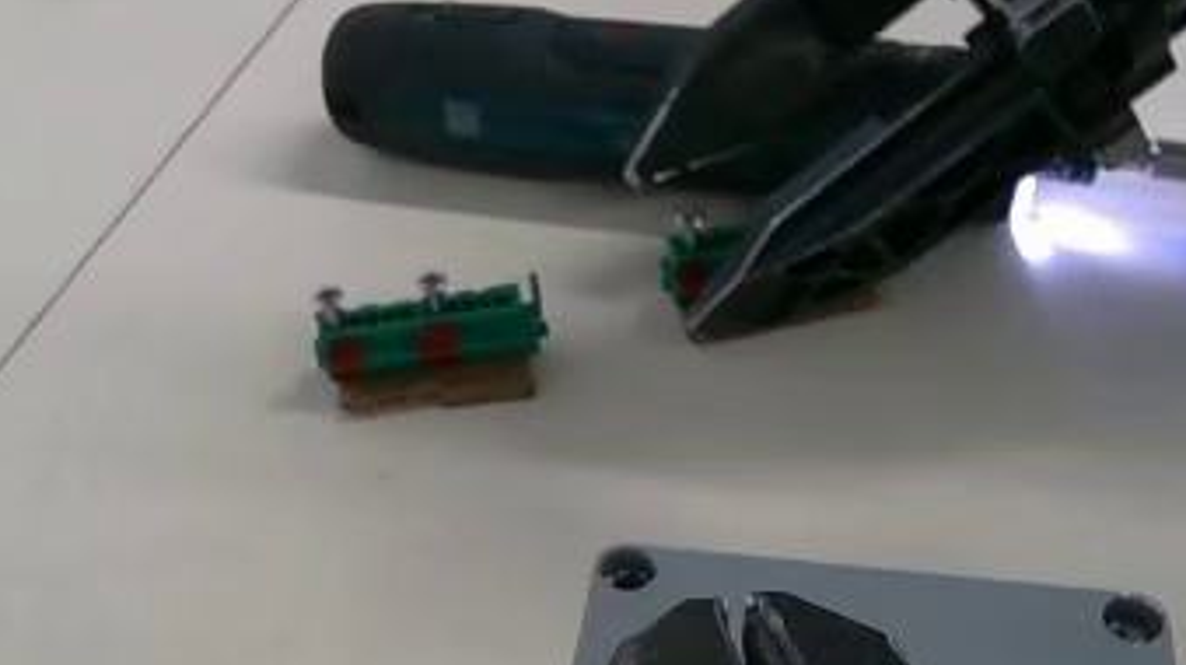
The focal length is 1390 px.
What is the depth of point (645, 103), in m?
0.325
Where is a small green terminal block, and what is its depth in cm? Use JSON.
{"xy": [449, 344], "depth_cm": 29.7}
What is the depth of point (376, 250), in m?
0.339
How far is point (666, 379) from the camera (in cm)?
30.2
